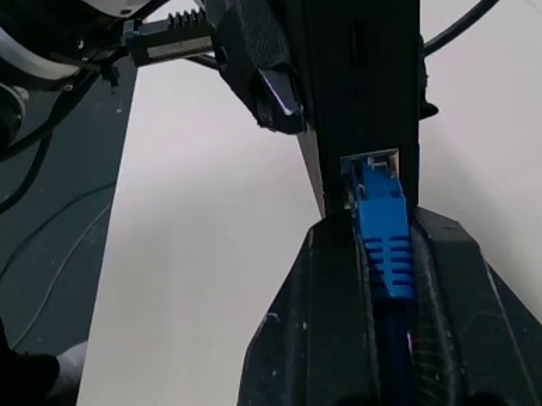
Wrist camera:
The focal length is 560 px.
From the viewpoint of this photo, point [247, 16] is five inches away.
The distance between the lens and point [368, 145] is four inches.
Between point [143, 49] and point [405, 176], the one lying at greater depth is point [143, 49].
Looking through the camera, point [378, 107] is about four inches away.
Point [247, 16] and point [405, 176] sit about two inches from each other.
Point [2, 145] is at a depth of twelve inches.
